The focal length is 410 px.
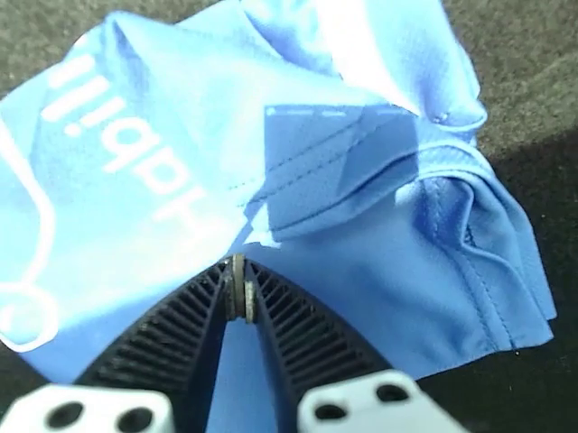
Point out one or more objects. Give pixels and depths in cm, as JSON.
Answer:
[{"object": "blue shirt", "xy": [380, 234], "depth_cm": 14.5}]

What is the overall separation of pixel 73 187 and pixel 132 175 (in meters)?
0.02

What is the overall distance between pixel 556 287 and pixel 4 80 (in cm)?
23.6

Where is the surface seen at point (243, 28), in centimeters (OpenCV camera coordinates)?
(-1.6, -6.4, 14.3)

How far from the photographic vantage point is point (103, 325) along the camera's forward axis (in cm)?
15.6

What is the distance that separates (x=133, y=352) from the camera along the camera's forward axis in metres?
0.09

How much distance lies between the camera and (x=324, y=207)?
142 mm

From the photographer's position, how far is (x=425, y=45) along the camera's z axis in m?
0.14

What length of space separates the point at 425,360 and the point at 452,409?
0.167ft

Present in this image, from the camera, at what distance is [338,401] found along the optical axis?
0.07 m

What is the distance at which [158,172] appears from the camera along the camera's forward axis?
0.487ft

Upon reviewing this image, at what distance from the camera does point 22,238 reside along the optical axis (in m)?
0.15

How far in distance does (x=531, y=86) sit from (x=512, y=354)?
11.1 centimetres

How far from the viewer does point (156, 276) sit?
15.4 cm

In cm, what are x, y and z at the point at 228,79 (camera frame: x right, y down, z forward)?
(-2.0, -4.6, 14.0)
